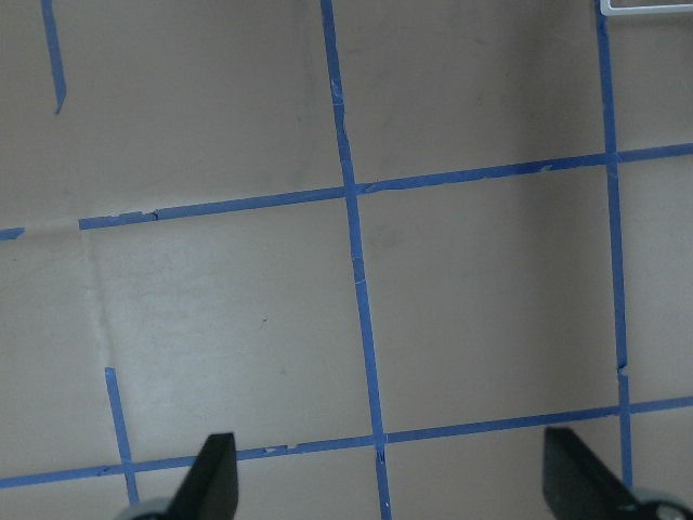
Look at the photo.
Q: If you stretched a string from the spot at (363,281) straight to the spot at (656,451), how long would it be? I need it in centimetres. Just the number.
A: 33.1
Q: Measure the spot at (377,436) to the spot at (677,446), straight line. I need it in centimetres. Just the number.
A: 29.2
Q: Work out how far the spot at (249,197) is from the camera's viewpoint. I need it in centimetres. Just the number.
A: 45.2
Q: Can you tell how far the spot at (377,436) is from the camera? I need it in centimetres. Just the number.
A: 48.0
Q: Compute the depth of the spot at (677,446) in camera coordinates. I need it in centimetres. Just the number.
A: 48.3
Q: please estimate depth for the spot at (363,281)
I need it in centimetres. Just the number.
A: 46.2
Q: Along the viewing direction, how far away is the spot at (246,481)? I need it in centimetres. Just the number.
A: 48.5
